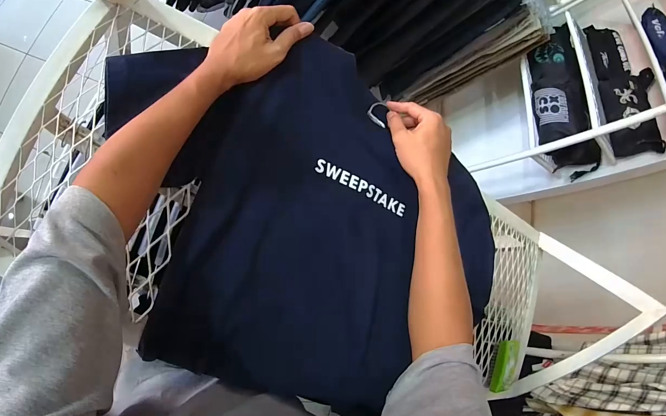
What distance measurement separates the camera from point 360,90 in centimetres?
45.5

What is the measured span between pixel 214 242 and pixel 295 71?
0.225 metres

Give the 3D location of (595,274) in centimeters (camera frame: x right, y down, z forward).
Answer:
(52.0, 15.3, 50.8)

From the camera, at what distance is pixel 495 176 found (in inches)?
62.14

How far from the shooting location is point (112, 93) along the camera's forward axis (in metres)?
0.295

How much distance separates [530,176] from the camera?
1.426 meters

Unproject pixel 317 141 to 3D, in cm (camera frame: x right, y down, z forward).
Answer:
(-1.9, -8.2, 41.3)

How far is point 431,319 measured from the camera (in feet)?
1.287

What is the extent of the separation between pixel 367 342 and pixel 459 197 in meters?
0.274

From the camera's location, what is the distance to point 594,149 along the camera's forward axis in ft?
3.313

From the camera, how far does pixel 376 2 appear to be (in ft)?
3.468

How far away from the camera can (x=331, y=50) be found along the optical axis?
412mm

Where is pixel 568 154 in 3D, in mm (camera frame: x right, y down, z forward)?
(928, -172, 1074)

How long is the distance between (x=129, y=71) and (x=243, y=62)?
0.136 m

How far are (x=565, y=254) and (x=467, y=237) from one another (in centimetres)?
30.5

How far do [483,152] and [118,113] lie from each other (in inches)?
74.22

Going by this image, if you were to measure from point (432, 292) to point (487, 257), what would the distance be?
0.222m

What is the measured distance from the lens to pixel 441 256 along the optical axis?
15.42 inches
